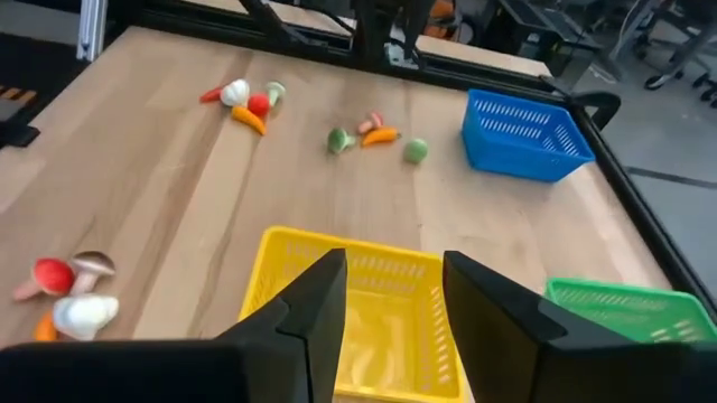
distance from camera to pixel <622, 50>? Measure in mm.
That's 3299 millimetres.
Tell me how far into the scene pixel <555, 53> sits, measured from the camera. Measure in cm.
Maybe 189.4 centimetres.
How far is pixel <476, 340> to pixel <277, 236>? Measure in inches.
Around 8.8 inches, point to point.
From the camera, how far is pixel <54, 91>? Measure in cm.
About 41.1 centimetres.
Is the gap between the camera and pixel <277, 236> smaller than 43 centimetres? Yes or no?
yes
